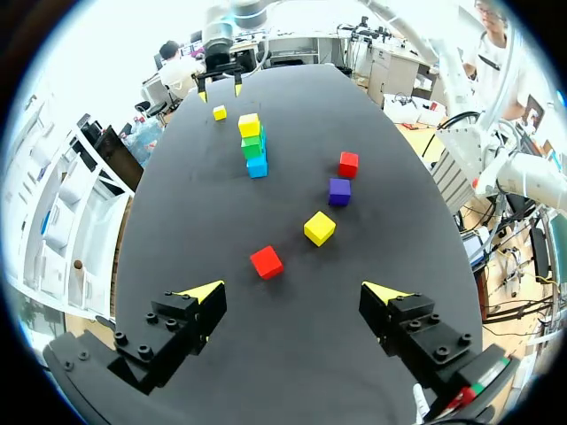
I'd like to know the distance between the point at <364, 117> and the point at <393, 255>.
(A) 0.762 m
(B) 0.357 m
B
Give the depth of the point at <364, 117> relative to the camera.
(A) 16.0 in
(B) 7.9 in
A
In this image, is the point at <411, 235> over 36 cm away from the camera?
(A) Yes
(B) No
B
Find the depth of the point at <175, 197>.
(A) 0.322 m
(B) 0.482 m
A
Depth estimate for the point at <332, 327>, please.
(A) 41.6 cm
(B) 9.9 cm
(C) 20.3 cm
C
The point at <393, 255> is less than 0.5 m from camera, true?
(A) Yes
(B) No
A
